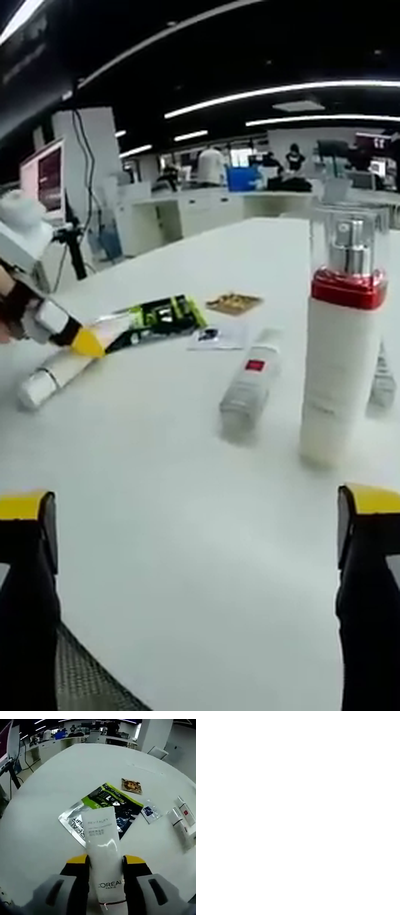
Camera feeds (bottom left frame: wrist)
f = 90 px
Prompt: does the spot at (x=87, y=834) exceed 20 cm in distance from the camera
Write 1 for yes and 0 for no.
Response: 0

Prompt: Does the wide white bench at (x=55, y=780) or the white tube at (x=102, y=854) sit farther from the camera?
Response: wide white bench

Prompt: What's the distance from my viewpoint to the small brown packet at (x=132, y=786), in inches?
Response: 9.3

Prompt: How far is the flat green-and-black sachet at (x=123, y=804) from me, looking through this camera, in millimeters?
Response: 191

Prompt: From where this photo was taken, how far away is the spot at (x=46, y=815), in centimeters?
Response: 16.9

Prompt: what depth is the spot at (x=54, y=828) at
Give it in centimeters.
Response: 15.4

